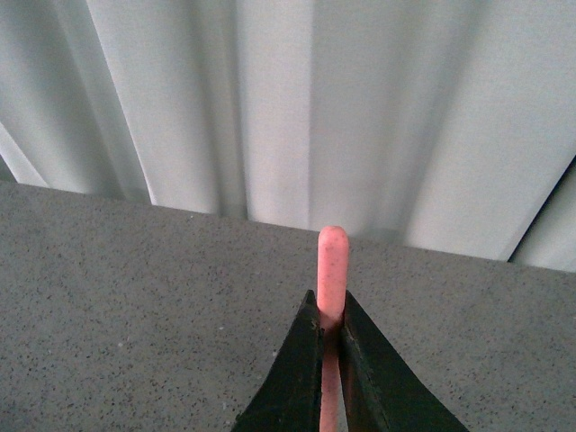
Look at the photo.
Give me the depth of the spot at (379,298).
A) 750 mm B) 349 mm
B

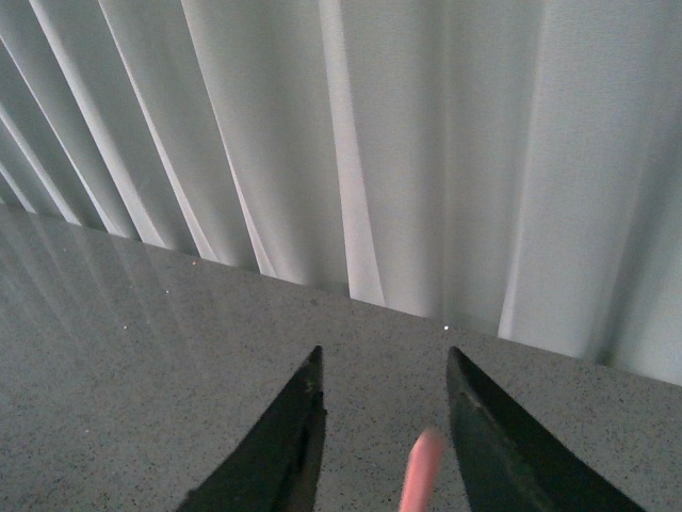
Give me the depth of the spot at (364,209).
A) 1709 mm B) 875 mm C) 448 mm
C

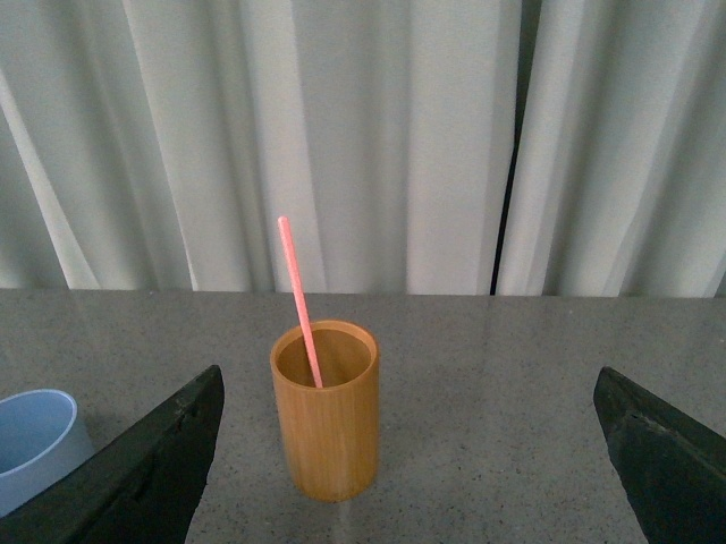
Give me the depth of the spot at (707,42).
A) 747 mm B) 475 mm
B

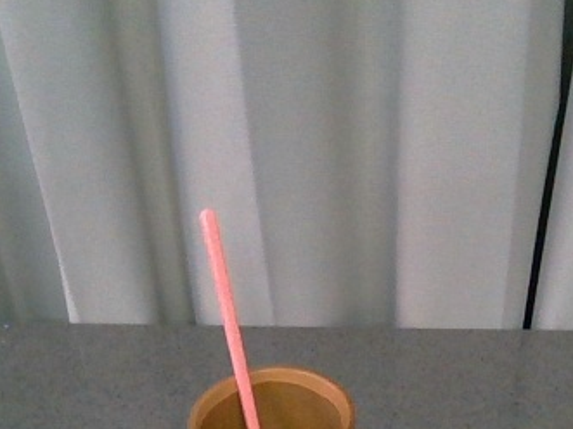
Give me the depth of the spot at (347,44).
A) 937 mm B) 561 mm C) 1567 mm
B

